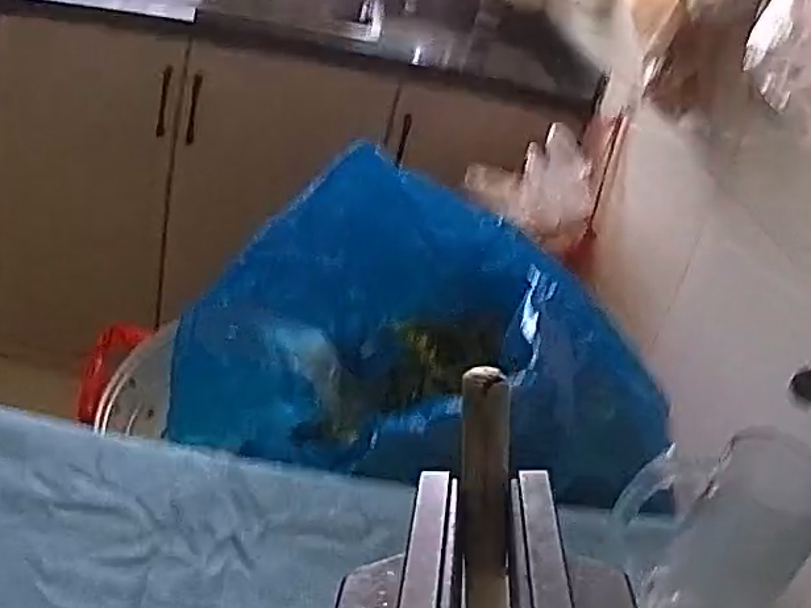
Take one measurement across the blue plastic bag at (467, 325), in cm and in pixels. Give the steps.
True size ~ 40.0 cm
Edge pixels: (215, 286), (634, 352)
Size in pixels = sqrt((634 - 215)**2 + (352 - 286)**2) = 424 px
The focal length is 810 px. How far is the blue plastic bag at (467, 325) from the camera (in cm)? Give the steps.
Depth = focal length * true size / size in pixels = 810 * 40.0 / 424 = 76.4 cm
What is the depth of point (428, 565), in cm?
9.6
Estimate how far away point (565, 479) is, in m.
0.666
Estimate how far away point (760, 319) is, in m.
0.800
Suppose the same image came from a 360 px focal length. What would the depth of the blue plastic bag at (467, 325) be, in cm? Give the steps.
Depth = focal length * true size / size in pixels = 360 * 40.0 / 424 = 34.0 cm
